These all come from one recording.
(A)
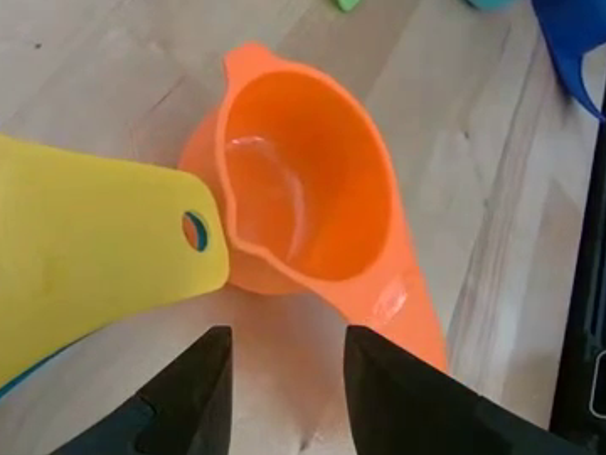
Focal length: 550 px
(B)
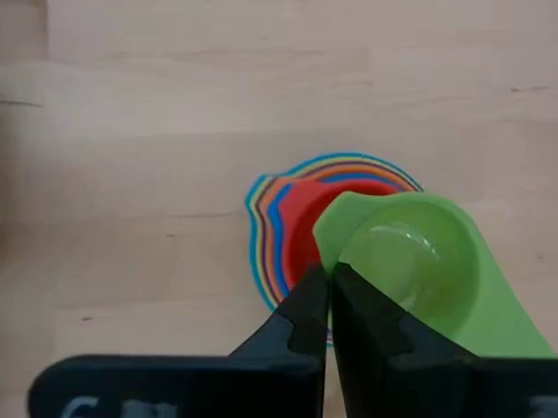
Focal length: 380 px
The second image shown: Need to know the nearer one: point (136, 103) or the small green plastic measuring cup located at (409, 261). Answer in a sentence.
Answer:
The closer one is the small green plastic measuring cup located at (409, 261).
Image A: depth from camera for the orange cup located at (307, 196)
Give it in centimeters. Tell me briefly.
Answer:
Depth: 20.6 cm.
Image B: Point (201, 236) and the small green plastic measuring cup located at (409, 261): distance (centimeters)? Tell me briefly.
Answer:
Somewhere around 12.8 cm.
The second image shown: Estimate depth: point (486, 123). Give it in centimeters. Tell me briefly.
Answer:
Maybe 22.5 cm.
